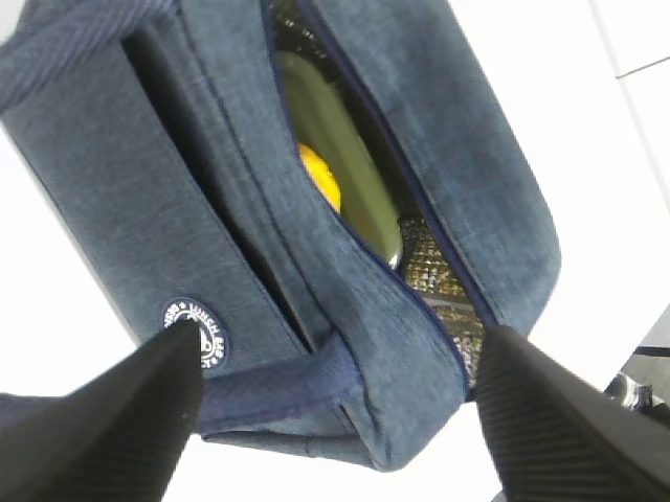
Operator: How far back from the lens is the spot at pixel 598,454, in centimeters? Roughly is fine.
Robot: It's about 7 cm away.
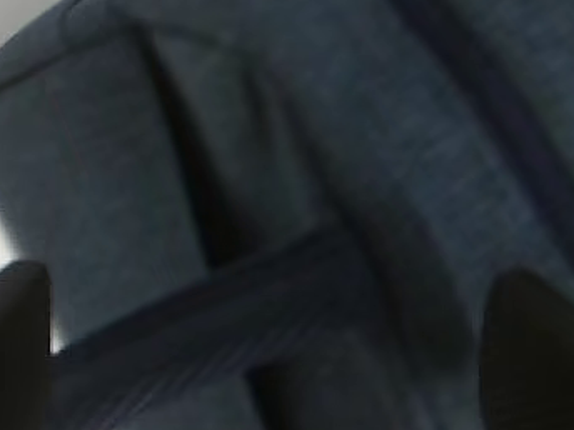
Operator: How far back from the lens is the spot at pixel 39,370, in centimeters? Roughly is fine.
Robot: It's about 12 cm away.
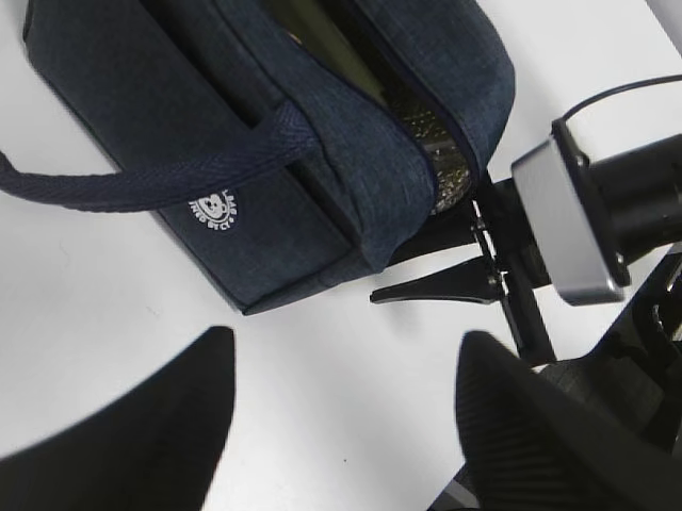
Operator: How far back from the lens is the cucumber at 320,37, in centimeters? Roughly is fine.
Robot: It's about 31 cm away.
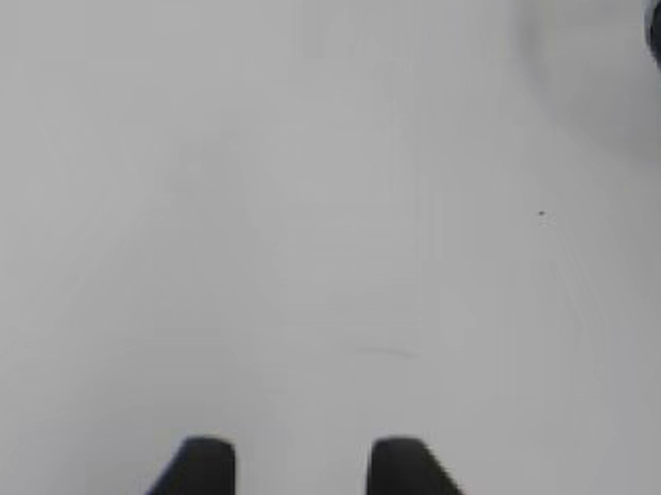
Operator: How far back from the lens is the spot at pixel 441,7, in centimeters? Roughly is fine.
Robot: It's about 57 cm away.
